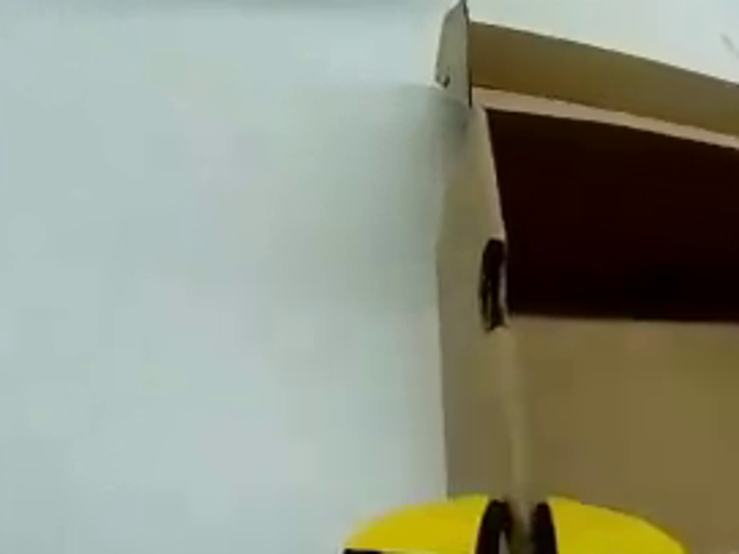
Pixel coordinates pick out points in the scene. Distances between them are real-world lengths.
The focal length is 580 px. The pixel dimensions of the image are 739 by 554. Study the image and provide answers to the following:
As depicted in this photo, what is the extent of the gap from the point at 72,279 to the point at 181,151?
0.312 ft

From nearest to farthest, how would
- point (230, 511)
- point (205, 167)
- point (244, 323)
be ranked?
point (230, 511)
point (244, 323)
point (205, 167)

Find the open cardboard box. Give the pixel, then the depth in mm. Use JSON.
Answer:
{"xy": [713, 342], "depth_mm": 229}

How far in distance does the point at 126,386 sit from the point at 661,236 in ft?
0.754

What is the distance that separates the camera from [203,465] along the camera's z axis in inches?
7.94

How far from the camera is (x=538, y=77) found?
1.076ft

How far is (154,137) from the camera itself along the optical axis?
0.306m

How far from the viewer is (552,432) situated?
20.3cm

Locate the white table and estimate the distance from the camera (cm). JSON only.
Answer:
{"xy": [31, 233], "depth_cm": 26.1}

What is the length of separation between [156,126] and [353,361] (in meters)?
0.185

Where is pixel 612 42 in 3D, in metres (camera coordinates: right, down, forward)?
(0.196, -0.197, 0.419)

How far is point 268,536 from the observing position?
187mm

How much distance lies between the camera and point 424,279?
10.17 inches

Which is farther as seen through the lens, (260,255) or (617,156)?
(260,255)

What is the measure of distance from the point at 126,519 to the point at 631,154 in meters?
0.231

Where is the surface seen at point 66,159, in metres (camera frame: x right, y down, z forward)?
(-0.178, -0.061, 0.293)

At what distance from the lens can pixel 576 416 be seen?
0.679 feet

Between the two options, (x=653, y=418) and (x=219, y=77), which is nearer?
(x=653, y=418)

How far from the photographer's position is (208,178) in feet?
0.947
